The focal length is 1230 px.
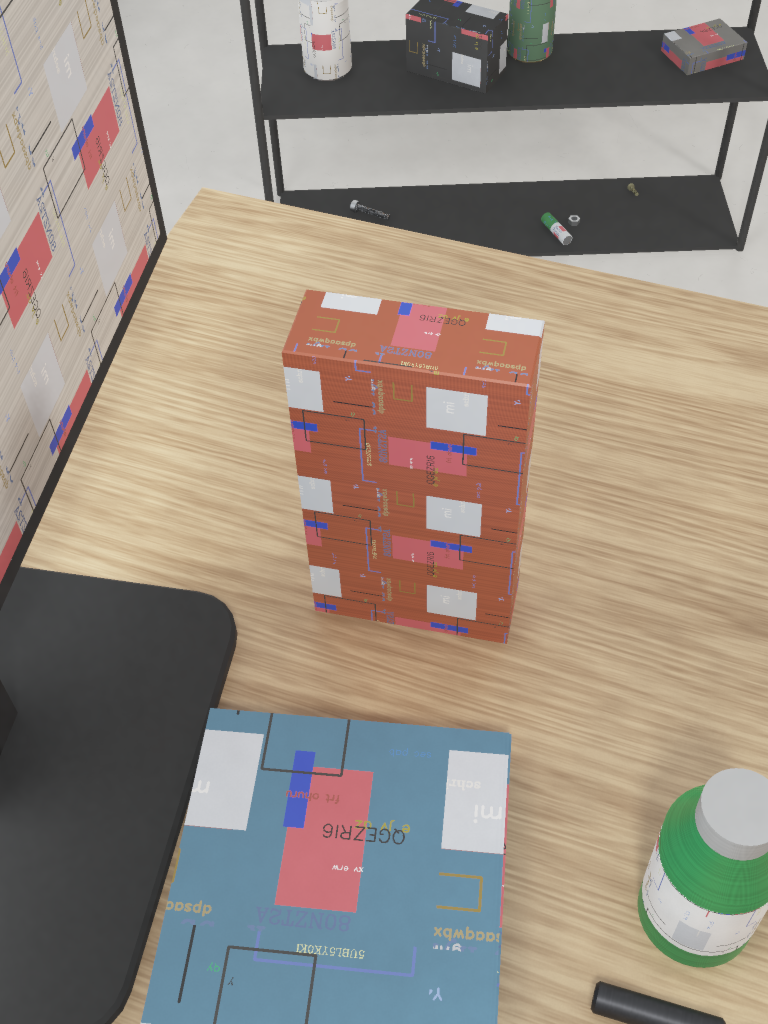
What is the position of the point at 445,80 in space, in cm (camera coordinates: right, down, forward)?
(8.8, -61.8, 176.3)

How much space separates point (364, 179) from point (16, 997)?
174.8 centimetres

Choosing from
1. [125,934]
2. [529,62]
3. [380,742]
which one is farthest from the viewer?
[529,62]

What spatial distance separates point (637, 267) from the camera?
6.279 ft

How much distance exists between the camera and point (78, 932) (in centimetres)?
51.5

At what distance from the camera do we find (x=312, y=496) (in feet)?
1.801

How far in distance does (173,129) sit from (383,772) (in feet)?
6.082

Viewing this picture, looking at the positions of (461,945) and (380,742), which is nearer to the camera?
(461,945)

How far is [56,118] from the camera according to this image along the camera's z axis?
518 mm

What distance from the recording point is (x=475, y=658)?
1.982 ft

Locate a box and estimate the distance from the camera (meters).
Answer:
[413, 458], 0.513 meters

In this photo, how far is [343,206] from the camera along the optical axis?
201.7 centimetres

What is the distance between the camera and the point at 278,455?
689 mm

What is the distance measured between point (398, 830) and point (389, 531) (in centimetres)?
13.1

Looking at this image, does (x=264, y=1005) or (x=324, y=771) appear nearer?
(x=264, y=1005)

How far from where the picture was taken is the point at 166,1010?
480 millimetres

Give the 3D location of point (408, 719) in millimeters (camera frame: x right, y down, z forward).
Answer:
(12, 99, 584)

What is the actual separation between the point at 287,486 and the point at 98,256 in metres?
0.164
